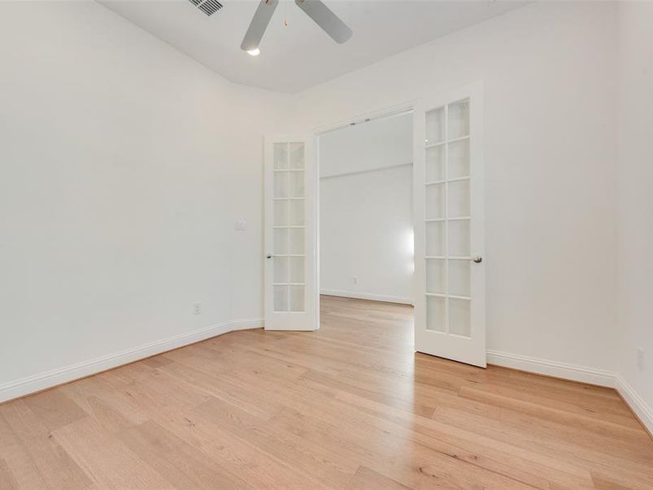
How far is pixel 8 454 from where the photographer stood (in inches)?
49.0

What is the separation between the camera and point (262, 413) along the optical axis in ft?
5.21

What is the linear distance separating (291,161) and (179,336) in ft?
7.45

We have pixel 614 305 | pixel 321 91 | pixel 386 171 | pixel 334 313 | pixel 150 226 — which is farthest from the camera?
pixel 386 171

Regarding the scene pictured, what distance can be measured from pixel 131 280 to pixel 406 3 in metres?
3.19

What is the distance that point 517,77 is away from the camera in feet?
7.47

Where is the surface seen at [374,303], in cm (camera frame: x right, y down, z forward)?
(81, 102, 480)

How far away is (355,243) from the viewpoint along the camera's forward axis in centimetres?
525

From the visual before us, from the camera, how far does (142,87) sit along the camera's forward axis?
2353mm

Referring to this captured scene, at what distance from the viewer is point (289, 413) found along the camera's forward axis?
1.59 meters

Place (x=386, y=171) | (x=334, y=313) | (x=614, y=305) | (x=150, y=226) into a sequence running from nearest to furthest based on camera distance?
(x=614, y=305) → (x=150, y=226) → (x=334, y=313) → (x=386, y=171)

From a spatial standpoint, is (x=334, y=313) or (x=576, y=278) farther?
(x=334, y=313)

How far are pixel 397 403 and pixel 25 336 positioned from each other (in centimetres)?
248

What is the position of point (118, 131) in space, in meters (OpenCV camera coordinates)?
(-1.73, -0.95, 2.19)

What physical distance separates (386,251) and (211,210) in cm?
312

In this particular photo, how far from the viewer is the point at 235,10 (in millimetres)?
2158

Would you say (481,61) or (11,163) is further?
(481,61)

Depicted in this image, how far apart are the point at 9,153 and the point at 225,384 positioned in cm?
208

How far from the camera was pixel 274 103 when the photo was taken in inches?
131

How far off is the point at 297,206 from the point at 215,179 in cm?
97

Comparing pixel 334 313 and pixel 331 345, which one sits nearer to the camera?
pixel 331 345

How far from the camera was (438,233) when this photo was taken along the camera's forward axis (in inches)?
101

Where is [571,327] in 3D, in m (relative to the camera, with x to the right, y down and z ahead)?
(1.79, 0.61, 2.10)
